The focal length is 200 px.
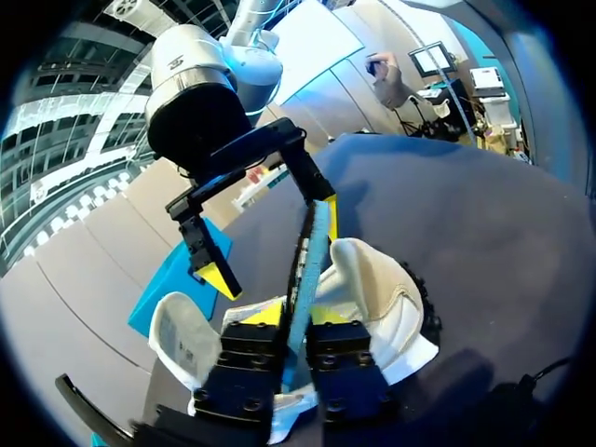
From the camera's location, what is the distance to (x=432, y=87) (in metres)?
1.351

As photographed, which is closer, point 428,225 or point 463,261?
point 463,261

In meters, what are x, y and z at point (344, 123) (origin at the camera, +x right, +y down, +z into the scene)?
(0.506, -1.110, 1.835)

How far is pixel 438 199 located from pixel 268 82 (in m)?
0.301

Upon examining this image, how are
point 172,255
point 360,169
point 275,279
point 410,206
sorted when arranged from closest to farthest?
1. point 410,206
2. point 275,279
3. point 360,169
4. point 172,255

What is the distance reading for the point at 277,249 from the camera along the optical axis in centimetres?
42.9

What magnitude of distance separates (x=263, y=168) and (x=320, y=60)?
1.209 metres

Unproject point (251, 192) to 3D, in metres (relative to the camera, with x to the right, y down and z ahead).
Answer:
(-0.397, -0.321, 1.715)

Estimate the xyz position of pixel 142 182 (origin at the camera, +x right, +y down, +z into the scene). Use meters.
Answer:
(-1.974, -0.583, 1.923)

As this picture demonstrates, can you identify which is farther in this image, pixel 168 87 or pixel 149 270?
pixel 149 270

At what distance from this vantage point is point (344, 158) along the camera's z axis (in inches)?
23.48

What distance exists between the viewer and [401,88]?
46.53 inches

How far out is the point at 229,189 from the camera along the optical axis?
2.467 meters

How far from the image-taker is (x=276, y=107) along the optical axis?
1.814 metres

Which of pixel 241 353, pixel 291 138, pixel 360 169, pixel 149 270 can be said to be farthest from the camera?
pixel 149 270

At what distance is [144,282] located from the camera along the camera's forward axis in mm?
1562

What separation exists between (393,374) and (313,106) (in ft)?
7.030

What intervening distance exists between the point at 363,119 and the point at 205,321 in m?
2.203

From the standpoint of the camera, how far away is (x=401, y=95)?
1.240 m

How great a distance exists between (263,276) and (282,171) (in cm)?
138.7

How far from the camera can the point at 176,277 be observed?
0.376 meters

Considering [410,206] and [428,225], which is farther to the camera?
[410,206]

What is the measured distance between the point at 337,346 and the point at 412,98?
1903 millimetres
